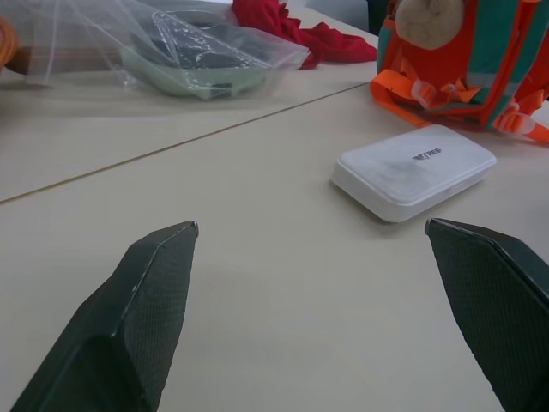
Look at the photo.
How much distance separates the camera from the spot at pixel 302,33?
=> About 52.8 centimeters.
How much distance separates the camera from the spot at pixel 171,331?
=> About 7.8 centimeters.
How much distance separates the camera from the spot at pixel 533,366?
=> About 6.1 centimeters.
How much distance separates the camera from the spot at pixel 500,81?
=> About 35.0 centimeters.
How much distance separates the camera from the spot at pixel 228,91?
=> About 37.9 centimeters.
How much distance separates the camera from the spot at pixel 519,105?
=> About 37.0 centimeters.
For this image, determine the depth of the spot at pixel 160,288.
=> About 7.2 centimeters.
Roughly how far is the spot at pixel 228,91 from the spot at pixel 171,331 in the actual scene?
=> About 34.2 centimeters.
